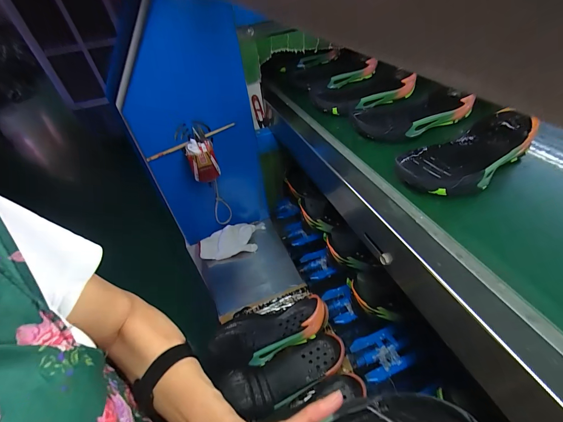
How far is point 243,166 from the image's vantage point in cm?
85.9

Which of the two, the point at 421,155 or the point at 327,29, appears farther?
the point at 327,29

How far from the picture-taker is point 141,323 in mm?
340

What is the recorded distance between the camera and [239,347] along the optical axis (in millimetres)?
598

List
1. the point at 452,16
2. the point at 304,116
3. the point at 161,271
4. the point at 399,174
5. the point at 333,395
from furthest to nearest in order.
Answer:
the point at 161,271, the point at 452,16, the point at 304,116, the point at 399,174, the point at 333,395

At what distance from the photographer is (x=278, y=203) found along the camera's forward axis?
100.2 centimetres

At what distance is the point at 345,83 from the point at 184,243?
0.67 metres

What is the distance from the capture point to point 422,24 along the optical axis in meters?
0.69

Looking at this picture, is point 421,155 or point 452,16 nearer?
point 421,155

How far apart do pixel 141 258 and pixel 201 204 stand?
1.052ft

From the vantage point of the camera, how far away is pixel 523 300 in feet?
0.92

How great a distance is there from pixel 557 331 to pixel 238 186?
77.3cm

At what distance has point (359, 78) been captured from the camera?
2.392ft

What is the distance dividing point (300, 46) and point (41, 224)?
648mm

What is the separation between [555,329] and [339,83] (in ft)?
2.09

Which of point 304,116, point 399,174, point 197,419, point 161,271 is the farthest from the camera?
point 161,271

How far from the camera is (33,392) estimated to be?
0.536 feet

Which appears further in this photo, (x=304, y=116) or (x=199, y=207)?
(x=199, y=207)

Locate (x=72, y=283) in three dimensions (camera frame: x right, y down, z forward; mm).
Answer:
(-195, 68, 259)

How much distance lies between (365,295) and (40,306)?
58.7 centimetres

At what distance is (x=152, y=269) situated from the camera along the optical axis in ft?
3.06

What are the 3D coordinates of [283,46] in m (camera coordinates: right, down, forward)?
(0.004, -0.394, 0.667)

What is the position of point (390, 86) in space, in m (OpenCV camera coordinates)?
(0.236, -0.269, 0.606)
